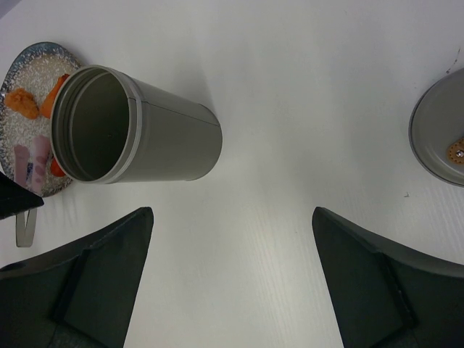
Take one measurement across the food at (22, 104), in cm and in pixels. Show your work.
Actual size ≈ 4.2 cm
Endpoints: (18, 111), (30, 92)
Size in pixels = sqrt((30 - 18)^2 + (111 - 92)^2) = 22 px
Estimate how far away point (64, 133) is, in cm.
27.5
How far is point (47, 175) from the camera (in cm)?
50.2
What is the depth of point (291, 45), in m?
0.324
